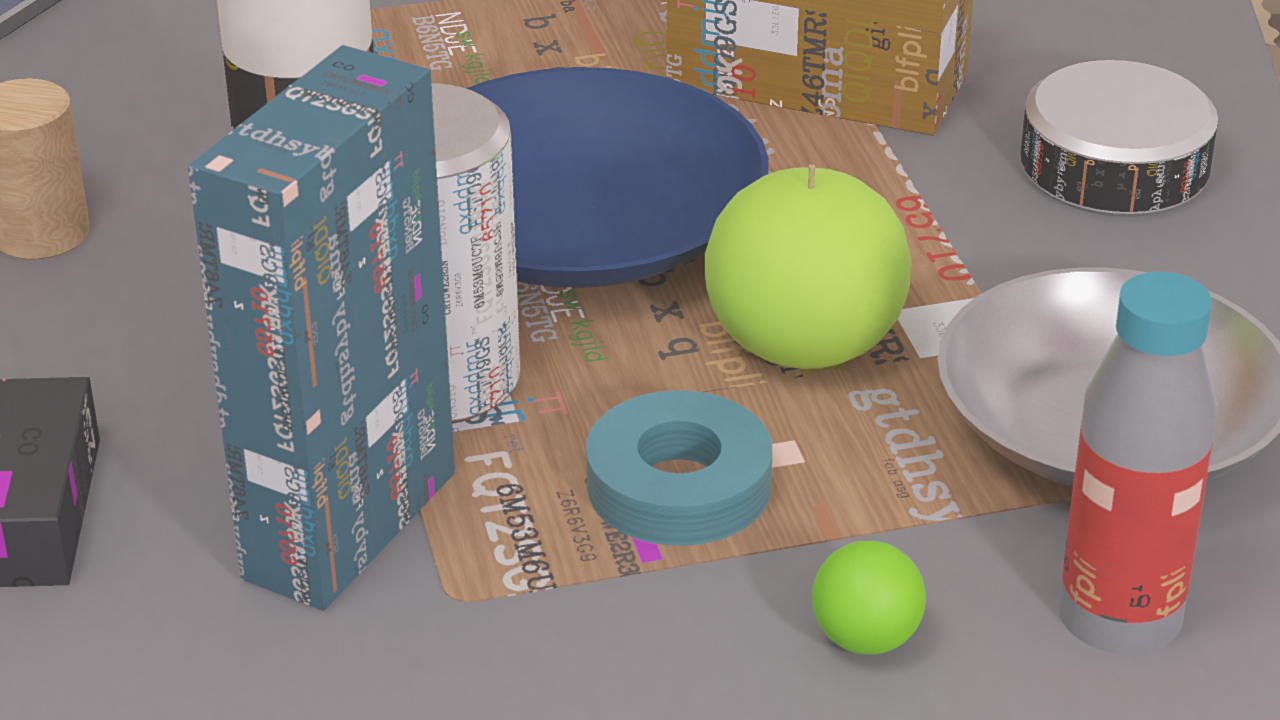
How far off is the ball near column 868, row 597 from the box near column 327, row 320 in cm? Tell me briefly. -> ~20.8 centimetres
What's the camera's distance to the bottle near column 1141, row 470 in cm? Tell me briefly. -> It's 86.0 centimetres away.
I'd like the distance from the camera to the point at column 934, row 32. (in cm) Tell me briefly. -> It's roughly 115.7 centimetres from the lens.
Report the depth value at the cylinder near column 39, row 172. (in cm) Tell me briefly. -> Looks like 108.7 centimetres.
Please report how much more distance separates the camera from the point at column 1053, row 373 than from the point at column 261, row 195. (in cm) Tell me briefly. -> The gap is 20.9 centimetres.
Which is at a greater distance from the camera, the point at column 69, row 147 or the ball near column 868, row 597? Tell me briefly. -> It's the point at column 69, row 147.
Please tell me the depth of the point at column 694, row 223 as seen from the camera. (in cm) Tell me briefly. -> Depth: 111.9 centimetres.
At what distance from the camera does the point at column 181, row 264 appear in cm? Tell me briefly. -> I'd estimate 110.9 centimetres.
